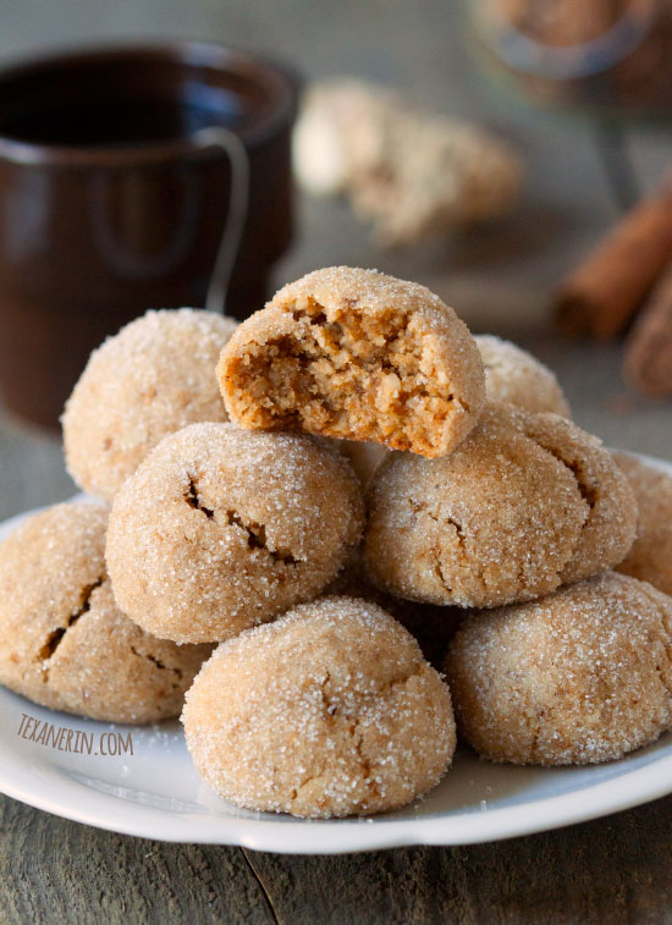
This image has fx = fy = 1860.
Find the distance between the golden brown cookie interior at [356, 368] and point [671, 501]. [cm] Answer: 7.1 cm.
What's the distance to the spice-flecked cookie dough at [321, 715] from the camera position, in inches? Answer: 10.9 in.
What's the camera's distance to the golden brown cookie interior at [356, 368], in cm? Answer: 29.3 cm.
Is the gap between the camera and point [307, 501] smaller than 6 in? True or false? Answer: False.
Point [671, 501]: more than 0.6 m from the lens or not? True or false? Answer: False.
